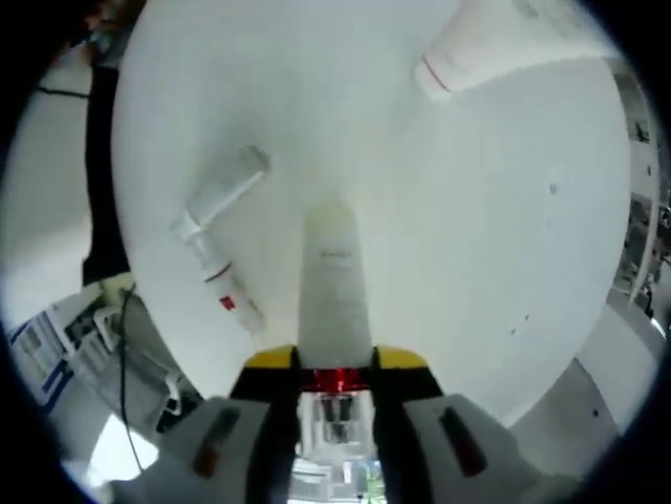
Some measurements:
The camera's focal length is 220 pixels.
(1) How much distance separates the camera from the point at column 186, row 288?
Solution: Around 22.3 centimetres
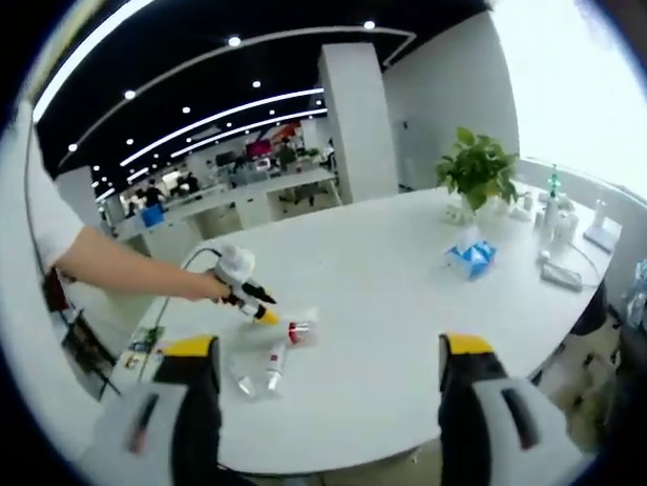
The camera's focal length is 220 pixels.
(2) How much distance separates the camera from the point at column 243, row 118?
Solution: Around 471.8 centimetres
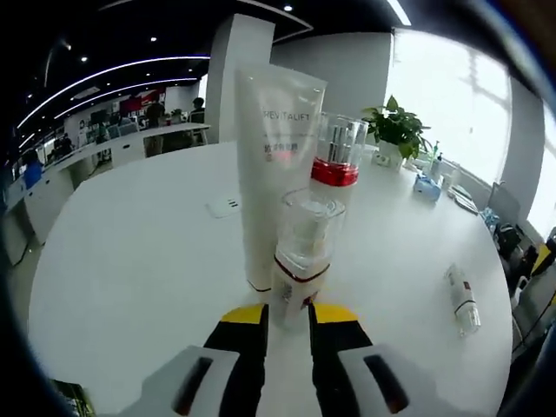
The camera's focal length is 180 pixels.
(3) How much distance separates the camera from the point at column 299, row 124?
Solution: Around 9.2 centimetres
